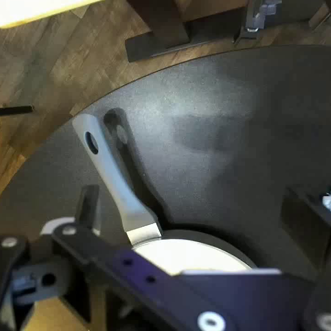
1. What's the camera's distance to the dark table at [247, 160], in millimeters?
490 millimeters
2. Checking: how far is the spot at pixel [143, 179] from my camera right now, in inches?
20.3 inches
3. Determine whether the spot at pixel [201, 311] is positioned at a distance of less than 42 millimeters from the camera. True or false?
False
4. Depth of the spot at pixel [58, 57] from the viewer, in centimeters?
127.6 centimeters
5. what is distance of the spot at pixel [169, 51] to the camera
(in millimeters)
1169 millimeters
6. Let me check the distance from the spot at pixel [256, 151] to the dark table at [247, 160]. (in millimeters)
18 millimeters
